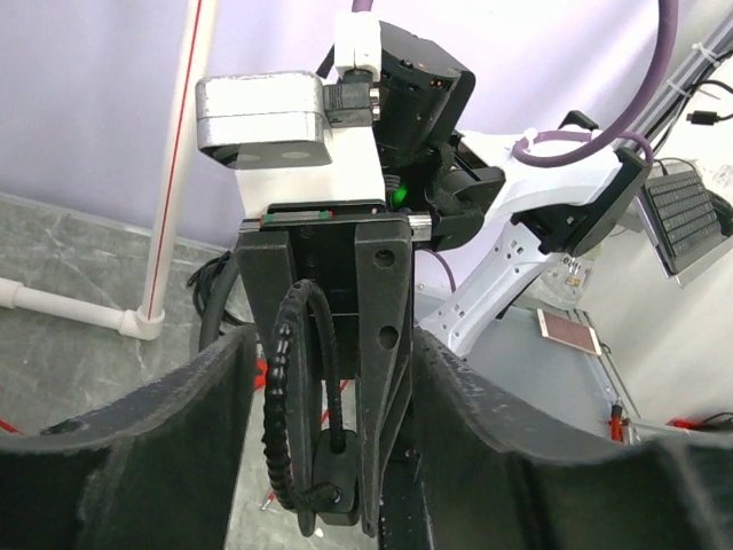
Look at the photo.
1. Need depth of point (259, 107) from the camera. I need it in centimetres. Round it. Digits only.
16
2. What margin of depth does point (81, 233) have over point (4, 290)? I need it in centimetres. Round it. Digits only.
15
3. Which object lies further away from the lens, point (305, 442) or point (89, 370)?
point (89, 370)
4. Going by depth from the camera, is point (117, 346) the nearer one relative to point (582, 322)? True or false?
true
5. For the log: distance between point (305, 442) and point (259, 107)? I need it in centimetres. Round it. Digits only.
12
